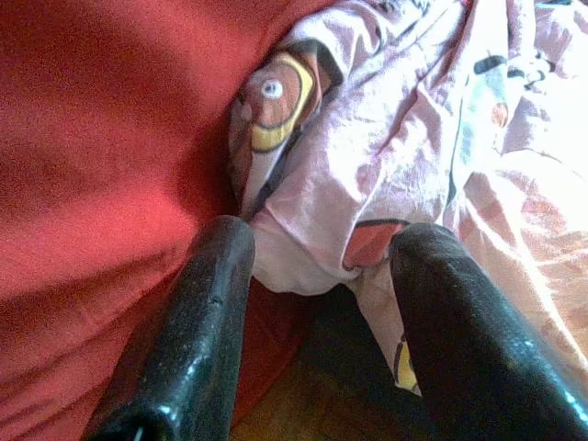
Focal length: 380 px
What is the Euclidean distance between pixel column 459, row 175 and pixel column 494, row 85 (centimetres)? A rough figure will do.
9 cm
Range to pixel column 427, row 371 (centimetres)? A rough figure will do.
Its depth is about 8 cm.
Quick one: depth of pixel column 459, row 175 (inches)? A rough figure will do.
I'd say 11 in.
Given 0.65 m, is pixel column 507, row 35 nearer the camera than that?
Yes
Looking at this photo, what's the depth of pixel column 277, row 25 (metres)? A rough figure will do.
0.22 m, roughly.
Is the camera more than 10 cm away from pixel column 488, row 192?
Yes
